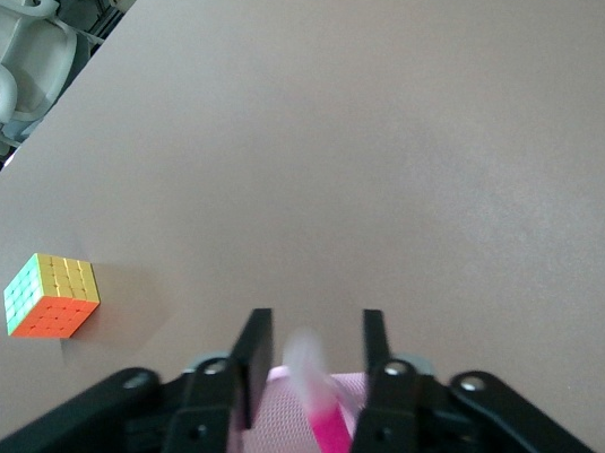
Operator: Would a camera move just long enough to touch the pink cup be too short to touch the colourful puzzle cube at pixel <50, 296>?
(A) no (B) yes
Robot: B
Operator: To decrease the gap between the pink cup and the colourful puzzle cube at pixel <50, 296> by moving only the pink cup, do I sweep it left or right in the image?
(A) left (B) right
Robot: A
Operator: Asked to hand over the right-hand one of the two as seen in the picture, which would you give, the colourful puzzle cube at pixel <50, 296> or the pink cup?
(A) the pink cup (B) the colourful puzzle cube
Robot: A
Operator: If the camera's view of one object were obstructed by the other after lining them up, which would be doing the obstructing, the colourful puzzle cube at pixel <50, 296> or the pink cup?
(A) the colourful puzzle cube (B) the pink cup
Robot: B
